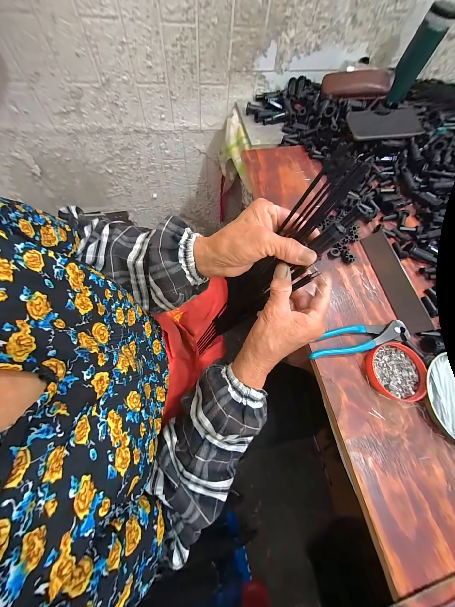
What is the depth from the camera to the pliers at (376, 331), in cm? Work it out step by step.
Edges: (309, 354), (410, 337)
True size across the view ≈ 15.8 cm
Apparent size = √((410 − 309)² + (354 − 337)²) = 102 px
Focal length ≈ 210 px
Depth = focal length × true size ÷ apparent size = 210 × 15.8 ÷ 102 = 32.5 cm
